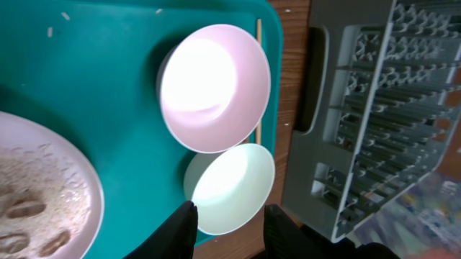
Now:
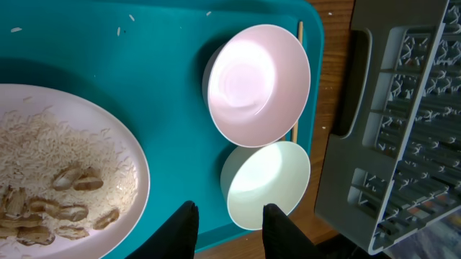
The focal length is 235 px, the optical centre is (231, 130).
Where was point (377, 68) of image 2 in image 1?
[333, 65]
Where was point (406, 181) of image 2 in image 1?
[363, 171]
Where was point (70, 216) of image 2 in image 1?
[6, 248]
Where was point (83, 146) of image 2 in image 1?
[16, 167]
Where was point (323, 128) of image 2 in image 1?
[286, 125]
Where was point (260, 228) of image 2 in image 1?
[227, 231]
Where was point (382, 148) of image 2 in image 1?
[341, 141]
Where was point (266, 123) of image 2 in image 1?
[227, 125]
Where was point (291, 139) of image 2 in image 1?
[255, 138]
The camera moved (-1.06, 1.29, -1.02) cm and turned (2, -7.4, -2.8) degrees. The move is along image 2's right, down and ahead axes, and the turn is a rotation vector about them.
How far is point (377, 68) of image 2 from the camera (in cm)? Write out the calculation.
Same point in image 1: (333, 65)
Lens distortion: small
Without the rotation = (333, 65) rotated by (-2, 7.4, 2.8) degrees = (373, 76)
Shift in y = 76 - 68 = 8 px, too small to triangulate
Estimated depth ≈ 29.7 cm
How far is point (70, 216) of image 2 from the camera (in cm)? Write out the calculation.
Same point in image 1: (6, 248)
Lens distortion: small
Without the rotation = (6, 248) rotated by (-2, 7.4, 2.8) degrees = (50, 236)
Shift in x = 50 - 70 = -20 px
Pixels from centre = 50 - 231 = -181 px
Depth = (focal length × move right - pixels from centre × move ahead) / shift = (235 × (-1.06) - (-181) × (-1.02)) / (-20) = (-249.1 - 184.62) / (-20) = -433.72 / (-20) = 21.7 cm
